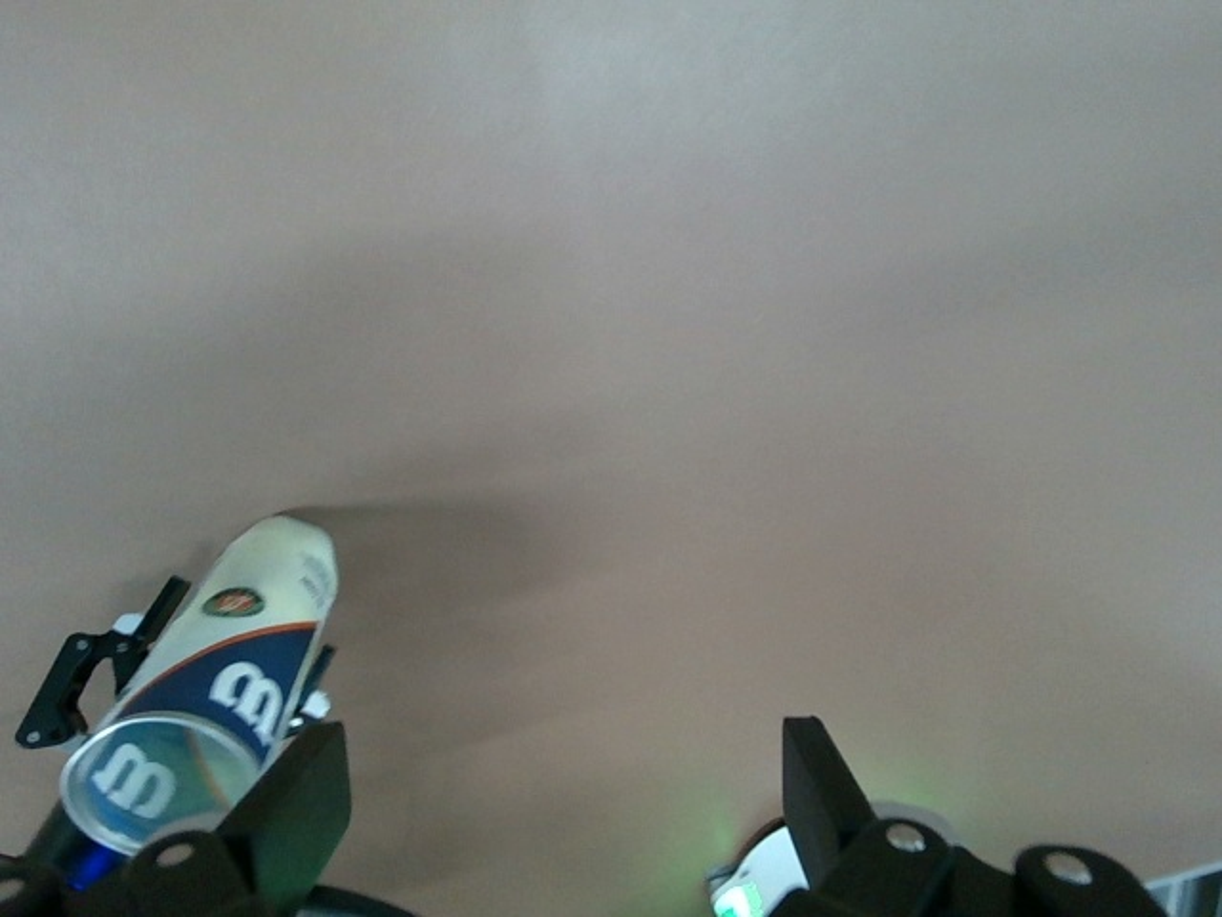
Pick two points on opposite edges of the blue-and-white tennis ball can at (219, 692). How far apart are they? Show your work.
Actual span: about 20.1 cm
Endpoints: (107, 845), (331, 542)
Span in pixels = sqrt((331 - 107)^2 + (845 - 542)^2) = 377 px
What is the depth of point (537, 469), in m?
0.50
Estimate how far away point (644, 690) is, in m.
0.58
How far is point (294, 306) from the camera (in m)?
0.44
